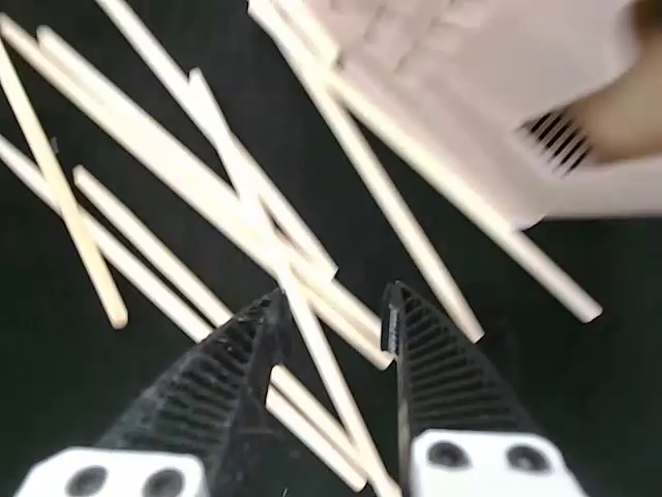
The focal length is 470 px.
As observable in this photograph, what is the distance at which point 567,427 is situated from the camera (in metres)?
0.206

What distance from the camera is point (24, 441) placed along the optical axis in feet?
0.554

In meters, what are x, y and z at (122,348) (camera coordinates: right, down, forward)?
(-0.082, 0.037, 0.175)

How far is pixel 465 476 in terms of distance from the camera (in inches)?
2.87

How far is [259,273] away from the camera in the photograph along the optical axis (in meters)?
0.184

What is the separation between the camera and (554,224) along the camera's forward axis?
8.06 inches

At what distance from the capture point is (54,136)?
0.566 feet

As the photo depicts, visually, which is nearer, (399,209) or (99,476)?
(99,476)

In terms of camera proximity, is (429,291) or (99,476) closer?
(99,476)

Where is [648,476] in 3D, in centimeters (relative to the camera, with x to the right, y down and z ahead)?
(14.0, 10.4, 21.2)

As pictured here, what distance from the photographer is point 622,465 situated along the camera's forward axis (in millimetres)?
210

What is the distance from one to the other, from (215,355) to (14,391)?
11.5cm

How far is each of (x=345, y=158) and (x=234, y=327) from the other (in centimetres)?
9.9

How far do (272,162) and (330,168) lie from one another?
0.023m

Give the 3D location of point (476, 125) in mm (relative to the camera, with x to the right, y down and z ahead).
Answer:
(46, -42, 158)

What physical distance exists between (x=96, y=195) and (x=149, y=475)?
5.19 inches

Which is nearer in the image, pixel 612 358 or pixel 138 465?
pixel 138 465

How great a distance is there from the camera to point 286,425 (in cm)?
18.6

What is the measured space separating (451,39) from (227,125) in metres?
0.093

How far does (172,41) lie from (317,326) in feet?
0.406

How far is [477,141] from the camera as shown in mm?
167
